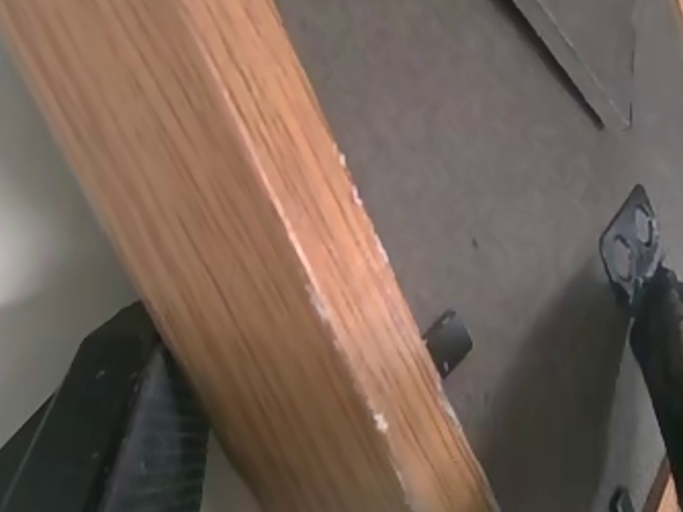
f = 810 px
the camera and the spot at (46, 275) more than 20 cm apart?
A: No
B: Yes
A: No
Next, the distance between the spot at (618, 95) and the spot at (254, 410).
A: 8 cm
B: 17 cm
A: 8 cm
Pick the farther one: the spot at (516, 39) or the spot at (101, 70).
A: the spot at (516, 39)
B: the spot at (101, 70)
A: the spot at (516, 39)
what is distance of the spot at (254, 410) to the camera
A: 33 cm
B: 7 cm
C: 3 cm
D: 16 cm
B: 7 cm
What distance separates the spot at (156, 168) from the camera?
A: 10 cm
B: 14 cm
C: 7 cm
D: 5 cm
C: 7 cm
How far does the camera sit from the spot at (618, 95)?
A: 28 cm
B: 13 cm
B: 13 cm
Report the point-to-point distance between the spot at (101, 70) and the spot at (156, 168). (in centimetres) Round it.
1 cm.
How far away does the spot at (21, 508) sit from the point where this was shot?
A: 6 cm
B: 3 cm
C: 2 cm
A: 6 cm
